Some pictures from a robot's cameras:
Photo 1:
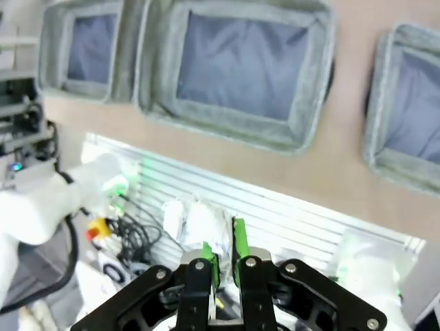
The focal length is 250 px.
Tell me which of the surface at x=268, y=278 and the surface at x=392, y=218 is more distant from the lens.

the surface at x=392, y=218

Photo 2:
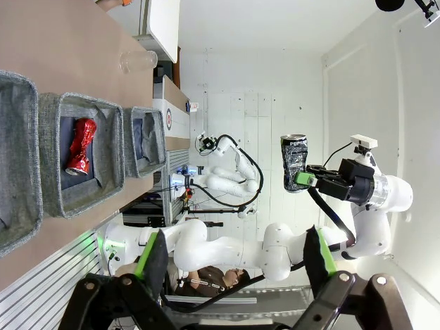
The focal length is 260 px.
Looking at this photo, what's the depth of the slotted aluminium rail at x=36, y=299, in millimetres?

~474 millimetres

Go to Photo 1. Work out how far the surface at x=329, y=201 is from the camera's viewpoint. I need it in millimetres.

~404 millimetres

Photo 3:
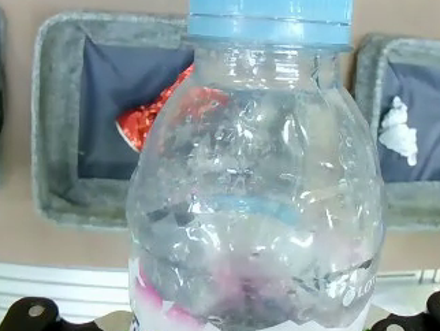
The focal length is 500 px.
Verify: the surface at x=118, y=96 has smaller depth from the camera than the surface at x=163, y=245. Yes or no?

no

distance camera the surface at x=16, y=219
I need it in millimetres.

~576 millimetres

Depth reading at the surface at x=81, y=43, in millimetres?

~517 millimetres

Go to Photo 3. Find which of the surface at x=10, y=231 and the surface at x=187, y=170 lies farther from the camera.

the surface at x=10, y=231

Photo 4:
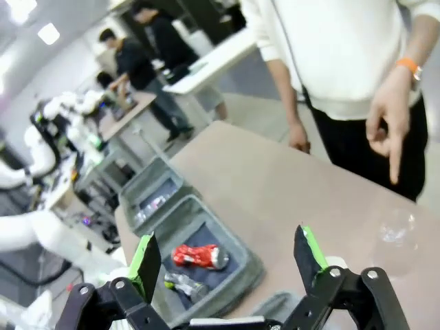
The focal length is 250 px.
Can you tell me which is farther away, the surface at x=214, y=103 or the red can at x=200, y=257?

the surface at x=214, y=103

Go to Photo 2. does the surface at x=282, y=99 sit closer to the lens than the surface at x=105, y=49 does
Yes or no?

no

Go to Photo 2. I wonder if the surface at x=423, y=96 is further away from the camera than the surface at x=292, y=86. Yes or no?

no

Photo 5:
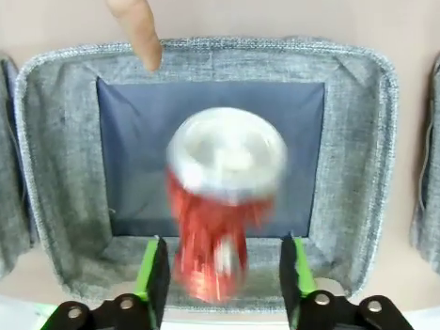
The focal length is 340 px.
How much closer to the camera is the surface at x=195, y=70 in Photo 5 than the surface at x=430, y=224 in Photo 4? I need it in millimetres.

45 millimetres

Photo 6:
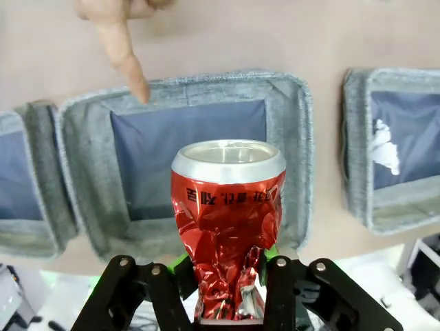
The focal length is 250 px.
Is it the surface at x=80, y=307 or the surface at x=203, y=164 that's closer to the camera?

the surface at x=203, y=164

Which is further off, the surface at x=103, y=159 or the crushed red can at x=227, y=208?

the surface at x=103, y=159

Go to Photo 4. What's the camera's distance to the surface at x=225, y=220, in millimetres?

~638 millimetres

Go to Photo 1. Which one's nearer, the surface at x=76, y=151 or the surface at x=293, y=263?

the surface at x=293, y=263

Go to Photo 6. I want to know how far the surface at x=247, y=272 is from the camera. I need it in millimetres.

~114 millimetres

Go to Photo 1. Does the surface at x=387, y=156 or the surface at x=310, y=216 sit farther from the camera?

the surface at x=310, y=216

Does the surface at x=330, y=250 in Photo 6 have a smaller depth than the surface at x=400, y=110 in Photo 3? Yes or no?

yes

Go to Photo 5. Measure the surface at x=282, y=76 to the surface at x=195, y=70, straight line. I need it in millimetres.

~77 millimetres

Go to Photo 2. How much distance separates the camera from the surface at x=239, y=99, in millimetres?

~3619 millimetres

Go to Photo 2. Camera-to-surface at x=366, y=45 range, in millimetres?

~2288 millimetres

